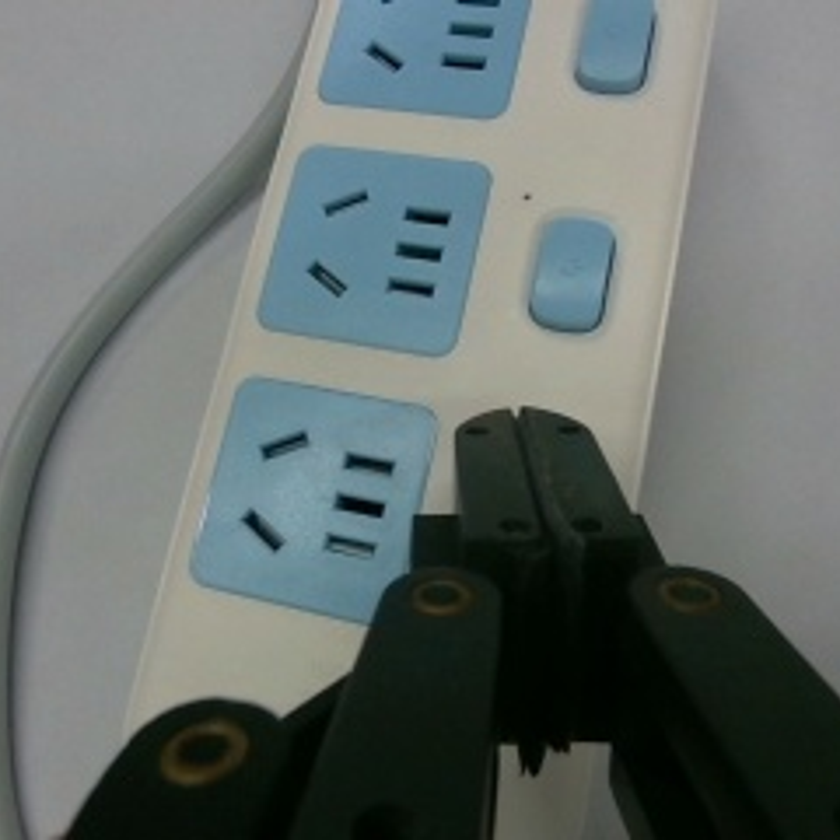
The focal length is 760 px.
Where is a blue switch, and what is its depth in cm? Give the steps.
Location: (572, 274)
Endpoints: (562, 332), (581, 218)
Apparent size = sqrt((581 - 562)^2 + (332 - 218)^2) = 116 px
True size: about 1.9 cm
Distance = focal length * true size / apparent size = 760 * 1.9 / 116 = 12.4 cm
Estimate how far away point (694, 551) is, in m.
0.136
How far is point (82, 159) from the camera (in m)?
0.174
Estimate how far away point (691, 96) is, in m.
0.124
